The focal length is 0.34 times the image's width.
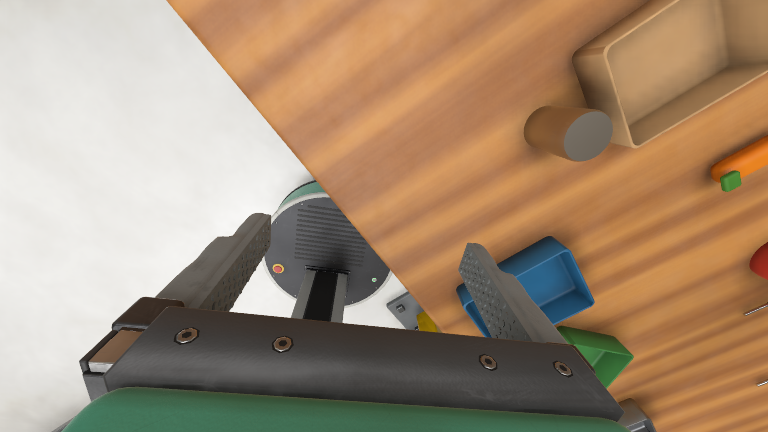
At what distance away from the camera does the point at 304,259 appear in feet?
3.957

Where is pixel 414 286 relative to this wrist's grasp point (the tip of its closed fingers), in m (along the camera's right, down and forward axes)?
(0.063, 0.111, 0.350)

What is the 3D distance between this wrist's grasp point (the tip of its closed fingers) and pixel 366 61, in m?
0.294

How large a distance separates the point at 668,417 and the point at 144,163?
202.5 cm

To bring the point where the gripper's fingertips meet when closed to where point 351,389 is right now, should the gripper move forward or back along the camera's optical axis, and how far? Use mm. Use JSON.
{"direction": "back", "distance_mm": 105}

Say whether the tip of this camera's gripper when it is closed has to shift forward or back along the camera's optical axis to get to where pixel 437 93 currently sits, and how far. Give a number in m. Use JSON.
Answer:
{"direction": "forward", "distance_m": 0.220}

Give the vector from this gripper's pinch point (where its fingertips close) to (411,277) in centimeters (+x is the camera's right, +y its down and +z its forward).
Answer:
(5.7, 9.3, 34.2)

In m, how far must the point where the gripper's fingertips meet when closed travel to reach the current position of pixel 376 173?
0.273

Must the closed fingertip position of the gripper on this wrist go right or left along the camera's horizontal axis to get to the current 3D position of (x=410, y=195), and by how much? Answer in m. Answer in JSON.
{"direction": "right", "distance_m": 0.049}

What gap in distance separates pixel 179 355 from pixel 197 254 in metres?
1.704

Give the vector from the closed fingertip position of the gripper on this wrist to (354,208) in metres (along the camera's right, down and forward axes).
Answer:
(-0.039, -0.028, 0.283)

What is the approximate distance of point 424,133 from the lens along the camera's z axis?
1.328 ft

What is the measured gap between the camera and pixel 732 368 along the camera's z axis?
653 mm

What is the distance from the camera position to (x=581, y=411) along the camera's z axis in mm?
64

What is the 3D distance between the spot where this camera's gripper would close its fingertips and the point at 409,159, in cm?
27.8

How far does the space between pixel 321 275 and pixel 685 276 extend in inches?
41.96

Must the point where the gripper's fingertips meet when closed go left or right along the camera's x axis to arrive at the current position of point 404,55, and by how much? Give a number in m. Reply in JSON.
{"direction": "right", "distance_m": 0.034}

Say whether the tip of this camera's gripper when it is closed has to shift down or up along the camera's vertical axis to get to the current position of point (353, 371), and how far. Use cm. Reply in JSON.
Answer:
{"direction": "down", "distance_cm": 1.8}

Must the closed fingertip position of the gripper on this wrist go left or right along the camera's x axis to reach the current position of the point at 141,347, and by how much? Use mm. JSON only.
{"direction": "left", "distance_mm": 42}

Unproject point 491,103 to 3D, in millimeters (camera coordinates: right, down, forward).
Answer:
(149, -156, 393)
